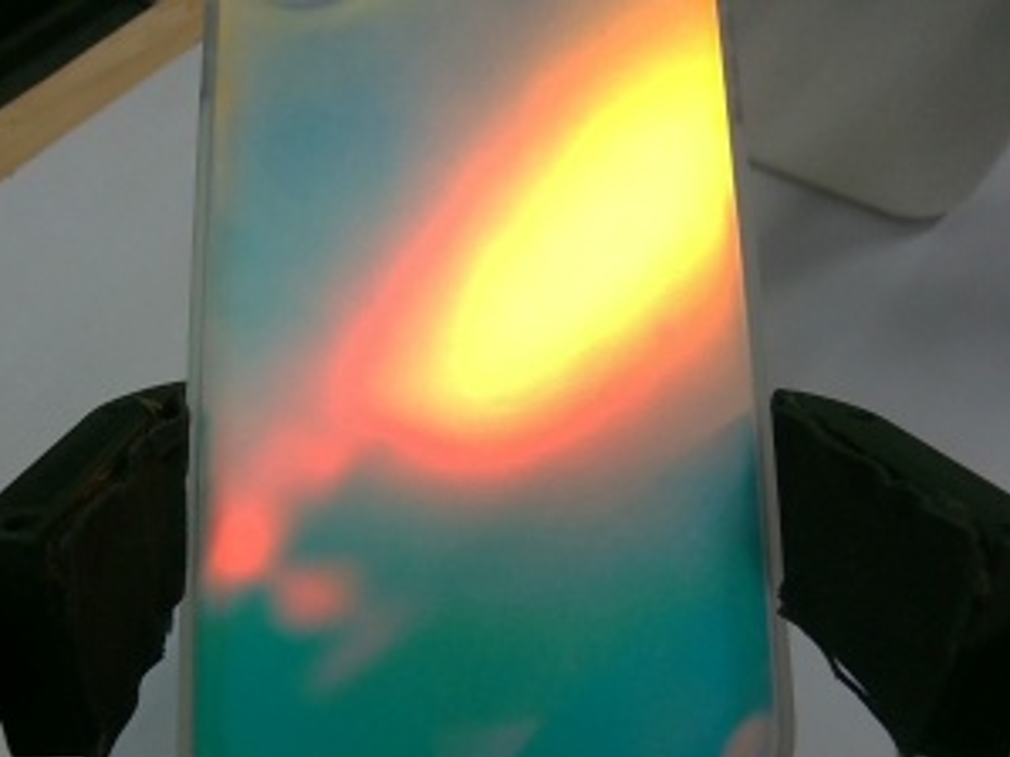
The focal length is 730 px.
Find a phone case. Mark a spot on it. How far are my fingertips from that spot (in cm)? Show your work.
Where the fingertips would meet: pixel (475, 448), depth ≈ 11.2 cm
Phone case: pixel (481, 640), depth ≈ 7.7 cm
Forward = object depth − fingertip depth = 7.7 − 11.2 = -3.5 cm
Right of the fingertips ≈ -0.3 cm
Down from the fingertips ≈ 1.8 cm
Total distance = √(forward² + right² + down²) = √((-3.5)² + (-0.3)² + 1.8²) = 3.9 cm
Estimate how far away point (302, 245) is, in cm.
8.2
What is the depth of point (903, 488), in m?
0.068
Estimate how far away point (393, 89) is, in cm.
8.5
